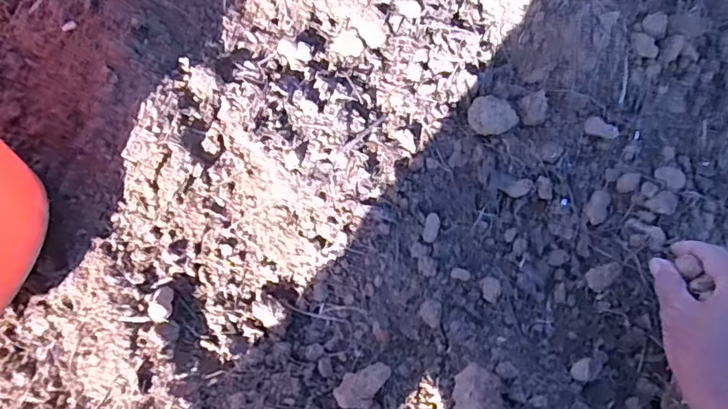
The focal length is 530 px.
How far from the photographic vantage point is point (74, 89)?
19.83 inches

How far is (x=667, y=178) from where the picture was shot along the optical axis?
17.93 inches

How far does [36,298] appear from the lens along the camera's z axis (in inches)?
18.35

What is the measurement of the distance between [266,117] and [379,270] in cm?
17.2

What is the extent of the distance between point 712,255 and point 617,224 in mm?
87

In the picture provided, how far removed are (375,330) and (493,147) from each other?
202mm

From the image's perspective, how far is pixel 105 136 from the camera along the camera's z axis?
0.476 meters

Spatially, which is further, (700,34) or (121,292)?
(700,34)

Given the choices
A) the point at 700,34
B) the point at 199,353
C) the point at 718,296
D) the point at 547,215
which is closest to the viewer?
the point at 718,296

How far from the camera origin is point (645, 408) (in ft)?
1.354

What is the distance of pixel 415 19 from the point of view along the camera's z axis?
547 millimetres

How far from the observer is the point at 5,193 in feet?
1.293

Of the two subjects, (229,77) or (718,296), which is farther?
(229,77)

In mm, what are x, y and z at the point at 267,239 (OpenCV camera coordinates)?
(-85, 31, 464)

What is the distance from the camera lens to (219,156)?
0.490 metres

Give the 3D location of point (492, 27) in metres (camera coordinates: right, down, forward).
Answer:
(0.136, -0.186, 0.555)

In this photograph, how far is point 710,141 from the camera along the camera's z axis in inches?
18.97

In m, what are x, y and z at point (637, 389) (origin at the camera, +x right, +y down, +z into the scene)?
(0.220, 0.149, 0.421)

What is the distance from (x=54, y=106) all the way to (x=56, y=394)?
266 mm

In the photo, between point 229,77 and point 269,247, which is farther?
point 229,77

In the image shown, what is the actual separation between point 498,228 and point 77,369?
14.83 inches

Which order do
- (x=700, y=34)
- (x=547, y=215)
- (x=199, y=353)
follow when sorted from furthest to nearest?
(x=700, y=34) → (x=547, y=215) → (x=199, y=353)

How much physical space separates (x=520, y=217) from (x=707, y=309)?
16.2 centimetres
